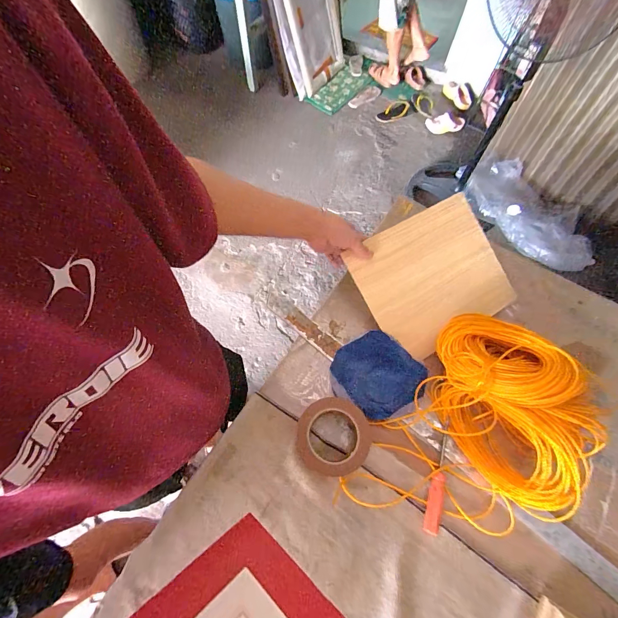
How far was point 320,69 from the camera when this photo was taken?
6.821 feet

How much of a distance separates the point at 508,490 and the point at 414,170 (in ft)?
5.55

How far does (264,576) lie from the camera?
16.42 inches

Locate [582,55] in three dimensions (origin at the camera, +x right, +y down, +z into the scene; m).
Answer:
(1.075, -0.999, 1.306)

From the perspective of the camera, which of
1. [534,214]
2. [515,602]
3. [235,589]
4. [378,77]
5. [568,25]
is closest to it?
[235,589]

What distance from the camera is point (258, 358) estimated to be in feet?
4.63

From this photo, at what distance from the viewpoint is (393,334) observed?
61.0 cm

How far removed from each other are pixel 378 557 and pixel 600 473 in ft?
1.25

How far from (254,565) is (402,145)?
2028 mm

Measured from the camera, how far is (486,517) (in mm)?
505

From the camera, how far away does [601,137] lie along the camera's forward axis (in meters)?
1.51

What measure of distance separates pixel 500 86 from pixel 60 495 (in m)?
2.38

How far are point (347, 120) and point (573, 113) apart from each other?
45.09 inches

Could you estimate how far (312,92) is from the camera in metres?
2.06

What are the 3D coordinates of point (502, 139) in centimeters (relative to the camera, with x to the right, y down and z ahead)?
(96.5, -84.5, 165.0)

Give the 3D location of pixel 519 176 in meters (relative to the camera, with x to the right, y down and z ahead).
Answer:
(1.050, -0.664, 1.657)

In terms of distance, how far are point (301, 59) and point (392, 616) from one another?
2.43 m

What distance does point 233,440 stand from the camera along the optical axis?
56.5cm

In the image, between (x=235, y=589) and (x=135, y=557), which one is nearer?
(x=235, y=589)

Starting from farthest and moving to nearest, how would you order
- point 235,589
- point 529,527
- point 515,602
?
point 529,527 → point 515,602 → point 235,589

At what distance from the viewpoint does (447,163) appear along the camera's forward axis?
1.78 meters

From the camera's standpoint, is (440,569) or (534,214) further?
(534,214)

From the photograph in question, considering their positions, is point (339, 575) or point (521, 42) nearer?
point (339, 575)
